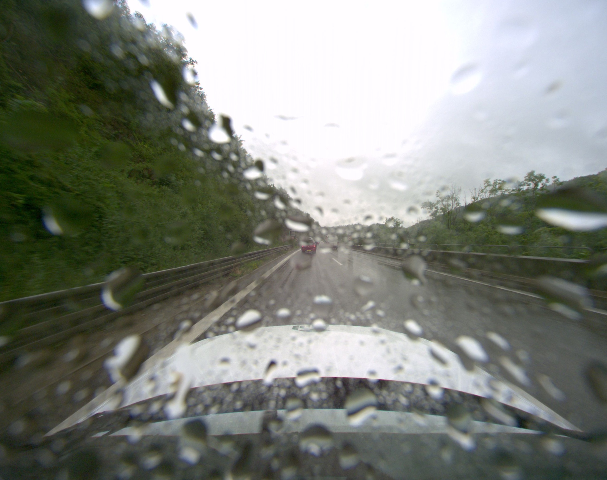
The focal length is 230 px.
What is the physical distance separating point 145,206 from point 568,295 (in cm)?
1325

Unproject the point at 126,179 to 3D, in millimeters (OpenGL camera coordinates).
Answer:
(-6539, 2089, -8180)

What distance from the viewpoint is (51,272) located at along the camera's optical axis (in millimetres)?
4608

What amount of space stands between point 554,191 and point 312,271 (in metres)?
23.2

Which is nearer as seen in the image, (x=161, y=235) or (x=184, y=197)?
(x=161, y=235)

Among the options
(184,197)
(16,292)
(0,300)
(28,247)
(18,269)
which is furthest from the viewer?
(184,197)

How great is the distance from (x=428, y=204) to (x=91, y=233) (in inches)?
1465

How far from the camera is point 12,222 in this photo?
15.7 ft

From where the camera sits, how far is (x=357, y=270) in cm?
4717

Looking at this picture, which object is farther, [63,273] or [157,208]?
[157,208]

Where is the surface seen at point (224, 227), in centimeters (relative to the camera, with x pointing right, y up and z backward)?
(-530, 69, -1441)

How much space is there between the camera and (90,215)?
572cm

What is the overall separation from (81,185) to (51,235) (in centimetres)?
167

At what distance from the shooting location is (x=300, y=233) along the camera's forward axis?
46.8 m

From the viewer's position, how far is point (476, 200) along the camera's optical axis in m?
26.9

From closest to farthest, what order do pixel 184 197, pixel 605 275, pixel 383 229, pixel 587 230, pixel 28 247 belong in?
pixel 28 247 < pixel 605 275 < pixel 184 197 < pixel 587 230 < pixel 383 229

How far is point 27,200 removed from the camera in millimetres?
4367

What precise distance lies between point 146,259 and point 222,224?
7.44 m

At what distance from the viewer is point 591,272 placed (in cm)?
613

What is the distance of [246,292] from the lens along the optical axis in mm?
6751

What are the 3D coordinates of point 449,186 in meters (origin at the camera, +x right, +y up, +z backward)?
(17.67, 6.39, -28.39)

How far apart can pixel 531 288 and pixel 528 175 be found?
814 inches

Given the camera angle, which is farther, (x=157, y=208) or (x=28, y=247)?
(x=157, y=208)
